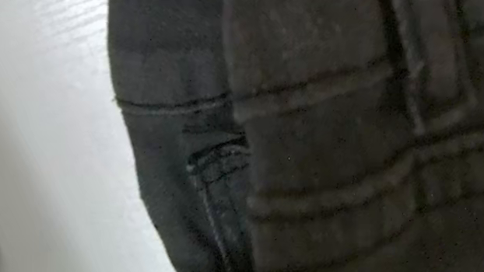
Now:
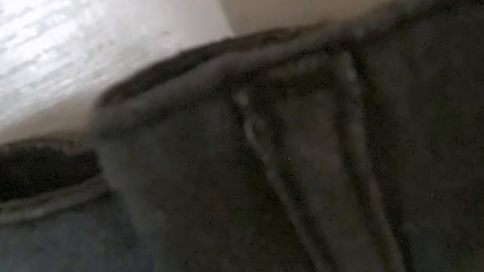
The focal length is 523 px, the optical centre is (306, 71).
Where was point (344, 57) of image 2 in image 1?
moved
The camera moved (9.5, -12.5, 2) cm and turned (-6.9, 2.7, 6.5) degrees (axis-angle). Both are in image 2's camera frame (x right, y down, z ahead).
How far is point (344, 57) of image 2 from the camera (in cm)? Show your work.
Match in image 1: it moved, so can't triangulate
Depth by eye ~ 7.5 cm
